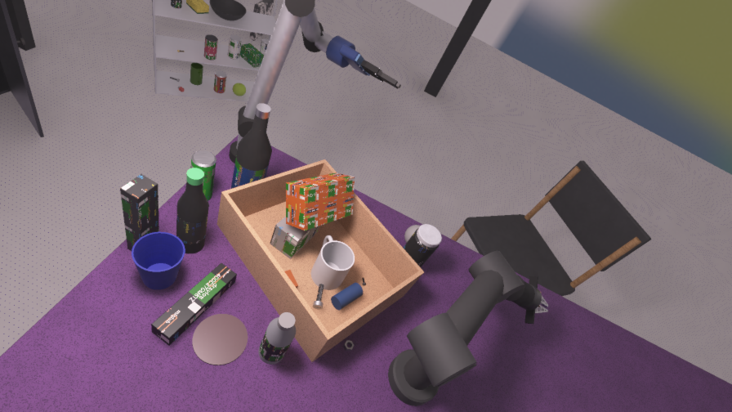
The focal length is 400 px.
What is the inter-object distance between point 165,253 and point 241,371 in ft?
0.958

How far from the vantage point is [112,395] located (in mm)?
674

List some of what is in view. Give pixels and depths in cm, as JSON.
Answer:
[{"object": "jar", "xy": [423, 244], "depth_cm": 97.9}, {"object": "bottle", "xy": [278, 338], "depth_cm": 72.0}, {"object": "bolt", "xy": [318, 302], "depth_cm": 89.4}]

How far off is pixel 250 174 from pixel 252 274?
0.230 m

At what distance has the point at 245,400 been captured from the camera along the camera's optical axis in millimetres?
739

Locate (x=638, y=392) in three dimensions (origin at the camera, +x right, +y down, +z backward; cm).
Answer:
(75.3, 51.6, -109.2)

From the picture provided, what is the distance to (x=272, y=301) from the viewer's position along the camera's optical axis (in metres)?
0.872

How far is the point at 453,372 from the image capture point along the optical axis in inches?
24.79

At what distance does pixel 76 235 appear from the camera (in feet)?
5.238

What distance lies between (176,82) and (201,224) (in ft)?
6.294

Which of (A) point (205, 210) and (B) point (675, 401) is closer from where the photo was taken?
(A) point (205, 210)

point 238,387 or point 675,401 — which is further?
point 675,401

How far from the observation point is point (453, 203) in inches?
102.21

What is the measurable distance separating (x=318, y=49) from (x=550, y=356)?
1.051 m

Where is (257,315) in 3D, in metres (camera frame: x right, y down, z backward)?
(-0.233, 0.237, -0.851)

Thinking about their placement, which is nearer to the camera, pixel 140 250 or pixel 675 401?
pixel 140 250

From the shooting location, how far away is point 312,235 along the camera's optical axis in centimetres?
102.3

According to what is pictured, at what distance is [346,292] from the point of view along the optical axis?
36.34 inches
